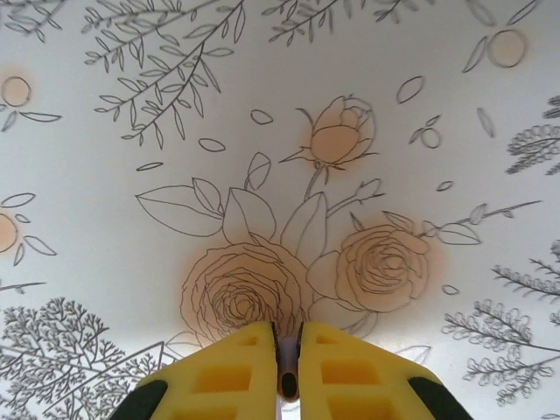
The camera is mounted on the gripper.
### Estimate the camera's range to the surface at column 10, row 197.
10.0 centimeters.

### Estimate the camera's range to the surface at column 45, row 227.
10.1 centimeters.

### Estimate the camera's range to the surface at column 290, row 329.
10.2 centimeters.

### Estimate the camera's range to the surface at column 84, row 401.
11.0 centimeters.

